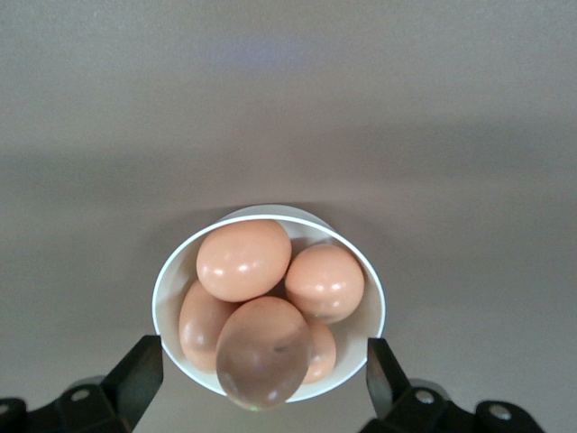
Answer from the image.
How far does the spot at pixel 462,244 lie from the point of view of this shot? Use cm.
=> 21.2 cm.
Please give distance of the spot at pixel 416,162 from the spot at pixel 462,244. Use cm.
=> 6.2 cm.
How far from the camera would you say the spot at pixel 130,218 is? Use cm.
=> 20.5 cm.
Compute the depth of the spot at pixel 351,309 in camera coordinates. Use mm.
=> 183 mm.
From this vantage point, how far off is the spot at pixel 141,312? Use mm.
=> 230 mm.
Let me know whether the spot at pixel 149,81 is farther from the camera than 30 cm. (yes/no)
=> No.
